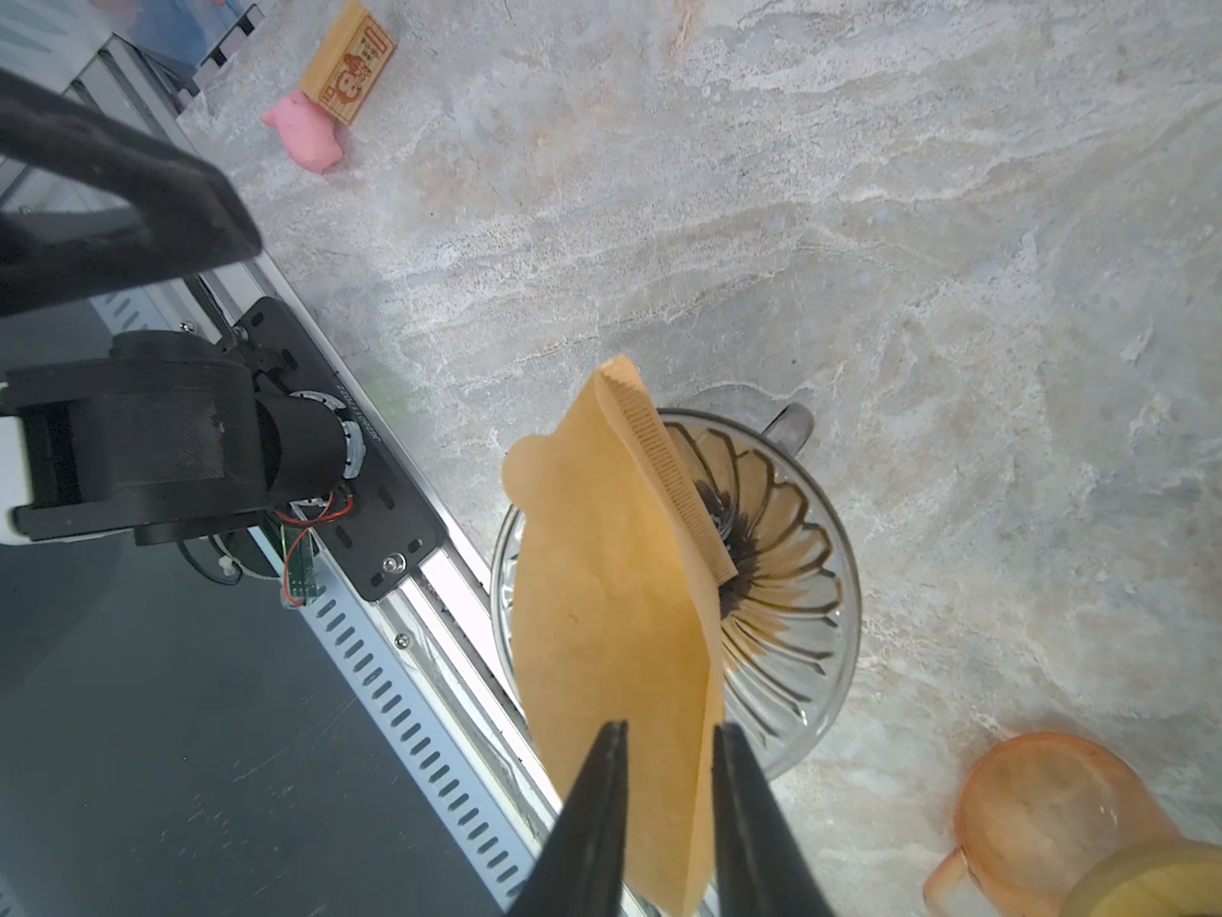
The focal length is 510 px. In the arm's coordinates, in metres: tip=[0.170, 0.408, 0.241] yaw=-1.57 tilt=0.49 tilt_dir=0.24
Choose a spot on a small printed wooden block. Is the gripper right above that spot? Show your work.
Small printed wooden block: at (339, 78)
Spot straight below the gripper: (712, 545)
Offset right in the picture ≈ -0.228 m
Offset up in the picture ≈ 0.275 m
Picture right, in the arm's axes = (cos(yaw), sin(yaw)) = (cos(-1.57), sin(-1.57)) = (0.001, -1.000)
Picture up, in the arm's axes = (-sin(yaw), cos(yaw)) = (1.000, 0.001)
Move = offset right · picture right + offset up · picture up = -0.228 · (0.001, -1.000) + 0.275 · (1.000, 0.001) = (0.275, 0.228) m
New position = tip + move = (0.170, 0.408) + (0.275, 0.228) = (0.445, 0.636) m
Length of the move = √(0.275² + 0.228²) = 0.357 m
Lined up (within 0.02 m)? 0.357 ≥ 0.02, so no
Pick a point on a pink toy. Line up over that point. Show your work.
Pink toy: at (299, 119)
Spot straight below the gripper: (712, 545)
Offset right in the picture ≈ -0.254 m
Offset up in the picture ≈ 0.252 m
Picture right, in the arm's axes = (cos(yaw), sin(yaw)) = (cos(-1.57), sin(-1.57)) = (0.001, -1.000)
Picture up, in the arm's axes = (-sin(yaw), cos(yaw)) = (1.000, 0.001)
Move = offset right · picture right + offset up · picture up = -0.254 · (0.001, -1.000) + 0.252 · (1.000, 0.001) = (0.252, 0.254) m
New position = tip + move = (0.170, 0.408) + (0.252, 0.254) = (0.422, 0.662) m
Length of the move = √(0.252² + 0.254²) = 0.358 m
Lined up to begin with (within 0.02 m)? 0.358 ≥ 0.02, so no
